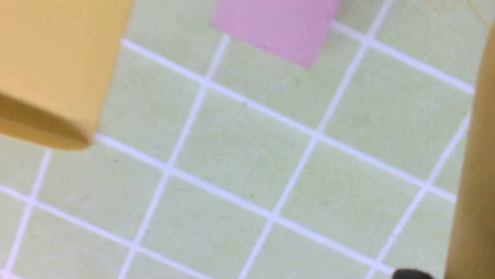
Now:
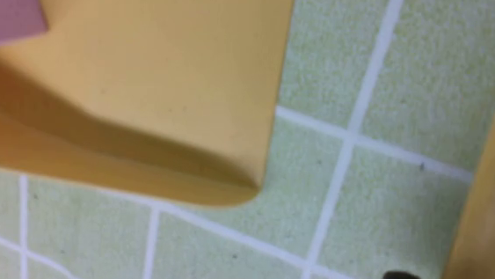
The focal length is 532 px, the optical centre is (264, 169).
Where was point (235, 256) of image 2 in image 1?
[116, 167]
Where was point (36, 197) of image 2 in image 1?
out of view
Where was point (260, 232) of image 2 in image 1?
[137, 150]
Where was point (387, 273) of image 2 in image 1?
on the gripper
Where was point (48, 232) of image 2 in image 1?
out of view
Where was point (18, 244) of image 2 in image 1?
out of view
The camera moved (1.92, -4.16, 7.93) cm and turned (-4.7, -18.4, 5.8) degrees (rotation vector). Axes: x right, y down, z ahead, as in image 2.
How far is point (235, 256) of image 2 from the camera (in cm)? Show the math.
Match in image 1: (116, 167)
Lens distortion: small
Without the rotation = (116, 167) rotated by (4.7, 18.4, -5.8) degrees = (289, 130)
Parallax in y = 130 - 256 = -126 px
Pixels from centre = 130 - 169 = -39 px
Depth = (focal length * move down - pixels from centre * move ahead) / parallax = (532 * (-4.16) - (-39) * 7.93) / (-126) = (-2213.12 - (-309.27)) / (-126) = -1903.85 / (-126) = 15.1 cm
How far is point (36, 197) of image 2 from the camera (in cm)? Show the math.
Match in image 1: out of view, so can't triangulate
Depth by eye ~ 16.7 cm
